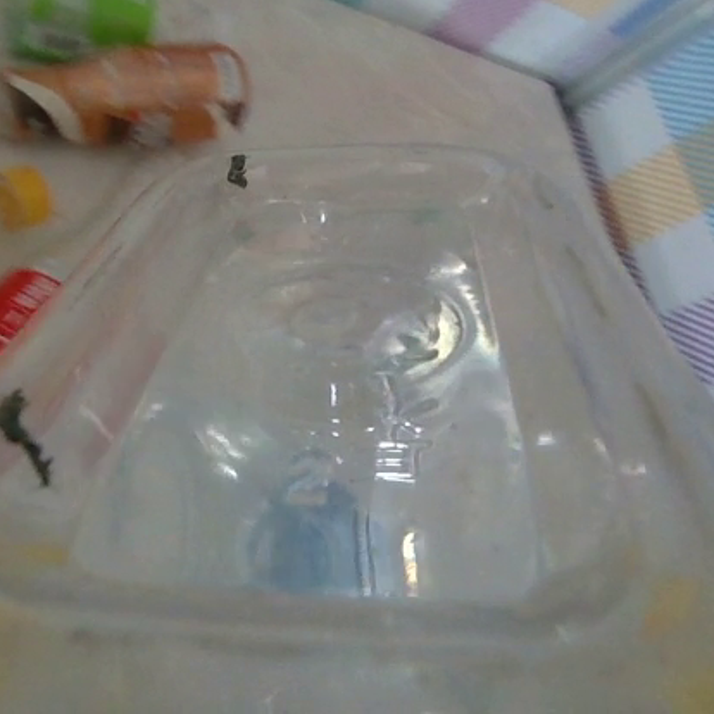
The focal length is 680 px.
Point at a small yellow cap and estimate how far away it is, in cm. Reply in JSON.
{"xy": [21, 188], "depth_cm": 31.6}
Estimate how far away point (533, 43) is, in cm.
74.5
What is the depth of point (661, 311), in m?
0.755
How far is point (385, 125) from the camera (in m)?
0.580
